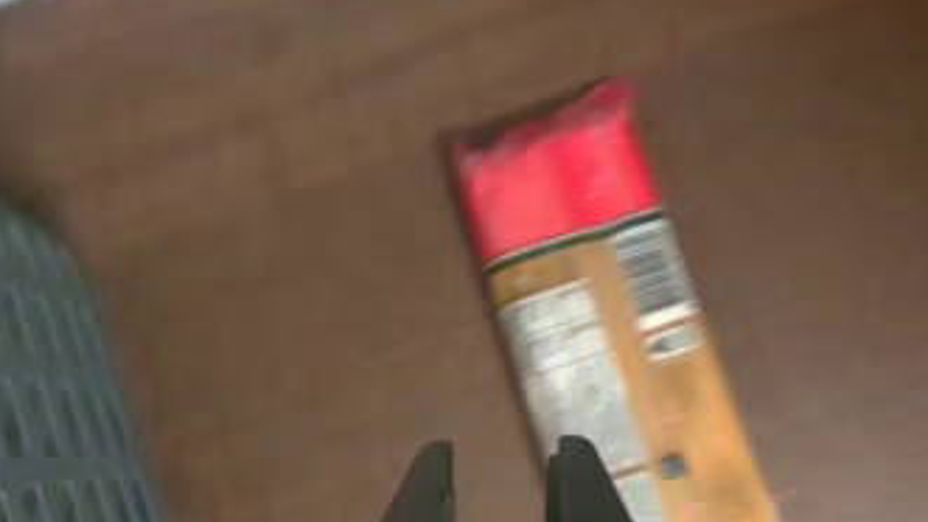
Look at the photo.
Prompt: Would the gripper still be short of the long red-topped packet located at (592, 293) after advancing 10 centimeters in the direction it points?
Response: yes

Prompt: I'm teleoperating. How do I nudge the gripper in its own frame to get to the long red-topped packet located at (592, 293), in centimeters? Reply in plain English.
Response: In the end effector's frame, the offset from the fingertips to the long red-topped packet located at (592, 293) is 3.0 centimeters right, 15.0 centimeters down and 26.4 centimeters forward.

